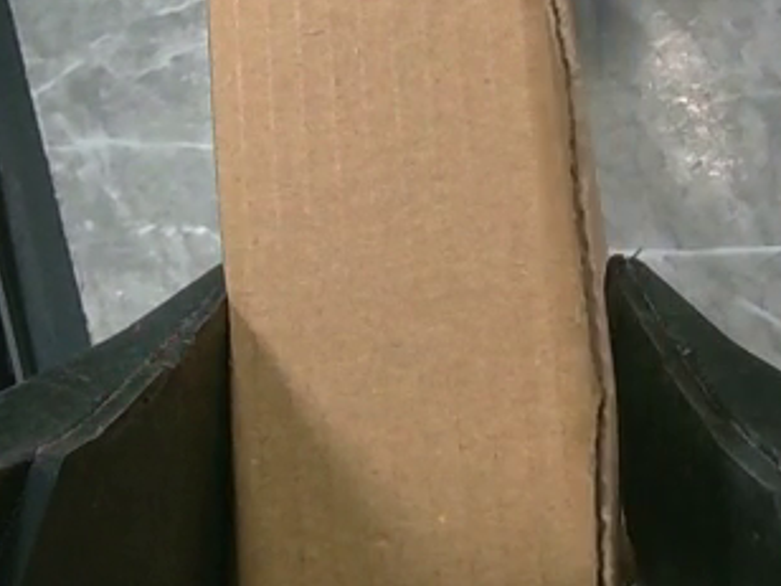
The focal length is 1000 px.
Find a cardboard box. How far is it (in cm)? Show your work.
Pixel: (406, 173)
Edges: (219, 168), (586, 147)
Span in the image = sqrt((586 - 219)**2 + (168 - 147)**2) = 368 px
True span ~ 4.5 cm
Distance = focal length * true span / span in the image = 1000 * 4.5 / 368 = 12.2 cm
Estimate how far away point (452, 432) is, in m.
0.114
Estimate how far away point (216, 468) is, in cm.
11.5
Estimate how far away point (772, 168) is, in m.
0.257
